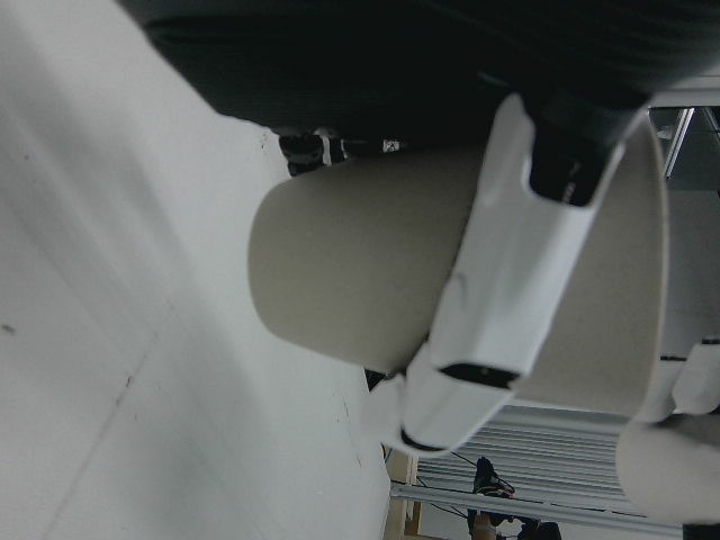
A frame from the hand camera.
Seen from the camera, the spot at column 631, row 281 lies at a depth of 9.0 centimetres.
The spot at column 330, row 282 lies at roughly 11.8 centimetres from the camera.
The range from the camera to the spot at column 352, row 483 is 96.9 centimetres.
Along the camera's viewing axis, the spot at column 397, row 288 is 11.0 centimetres out.
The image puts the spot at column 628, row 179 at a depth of 9.0 centimetres.
